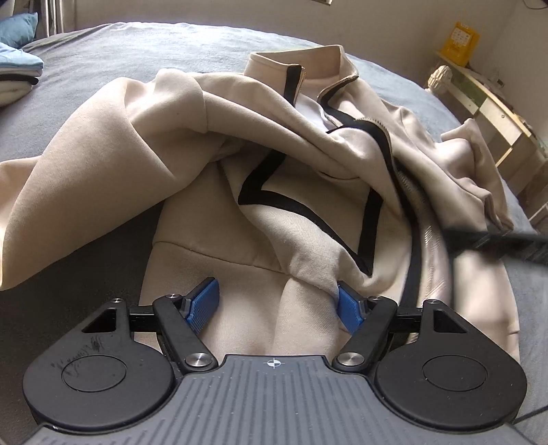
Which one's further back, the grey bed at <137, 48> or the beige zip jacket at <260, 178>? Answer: grey bed
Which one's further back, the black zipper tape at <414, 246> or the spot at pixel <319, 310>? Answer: black zipper tape at <414, 246>
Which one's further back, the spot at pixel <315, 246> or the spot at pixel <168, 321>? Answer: spot at pixel <315, 246>
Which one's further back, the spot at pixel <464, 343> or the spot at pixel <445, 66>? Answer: spot at pixel <445, 66>
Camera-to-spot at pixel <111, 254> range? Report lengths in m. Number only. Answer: 0.148
